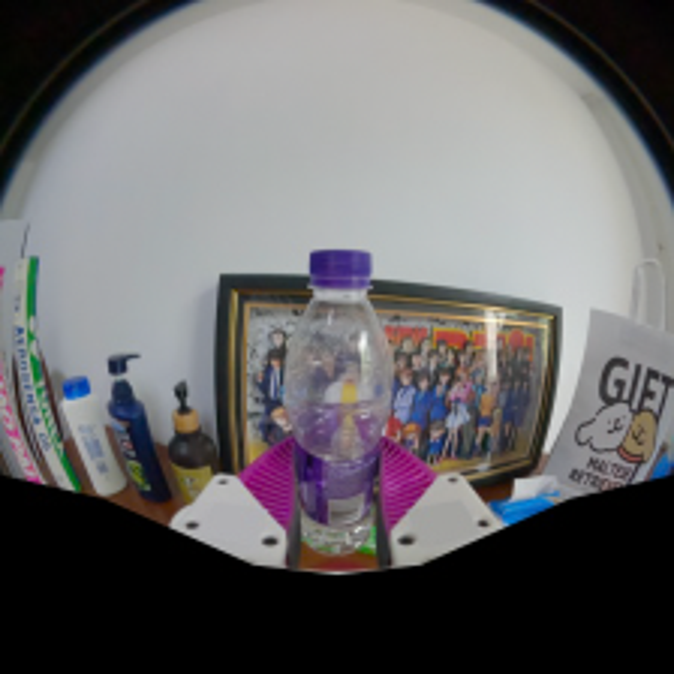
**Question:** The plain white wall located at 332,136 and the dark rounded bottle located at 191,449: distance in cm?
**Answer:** 54.2

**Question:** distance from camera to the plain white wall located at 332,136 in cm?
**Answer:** 37.3

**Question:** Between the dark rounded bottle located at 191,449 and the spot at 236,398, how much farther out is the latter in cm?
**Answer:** 7.9

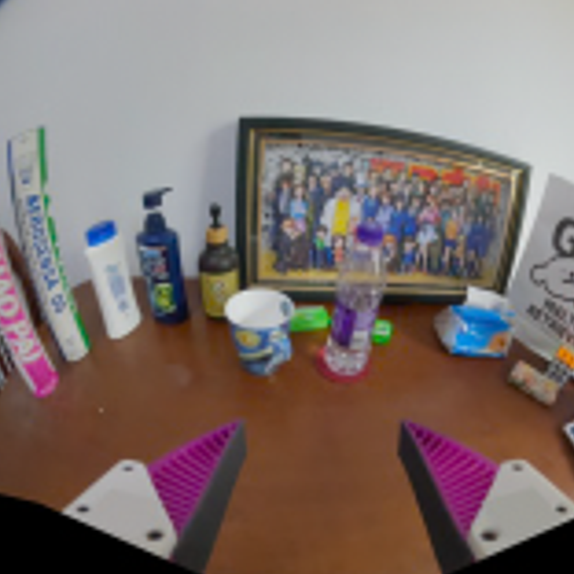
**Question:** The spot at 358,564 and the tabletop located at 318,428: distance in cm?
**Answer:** 19.2

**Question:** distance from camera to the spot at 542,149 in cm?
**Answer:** 53.7

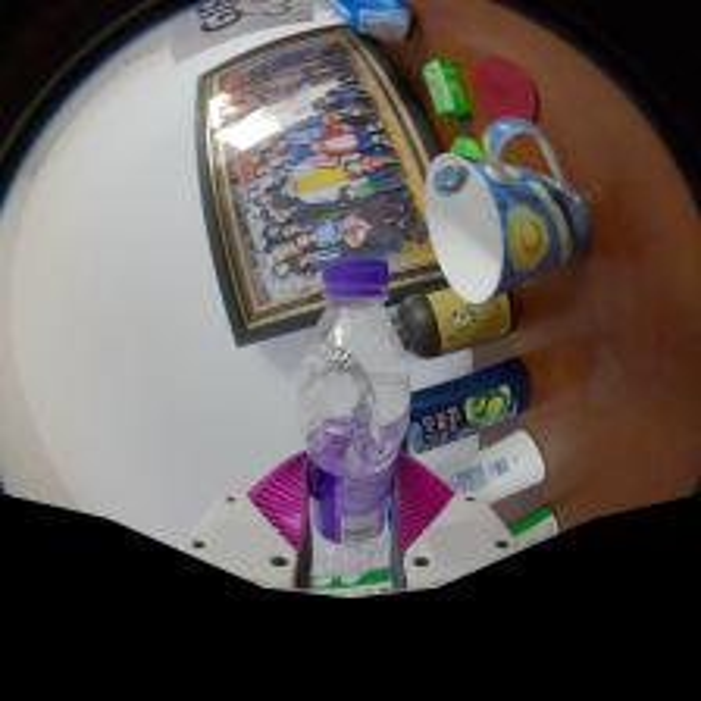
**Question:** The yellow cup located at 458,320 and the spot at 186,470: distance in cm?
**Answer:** 60.4

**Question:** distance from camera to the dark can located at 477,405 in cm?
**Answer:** 26.4

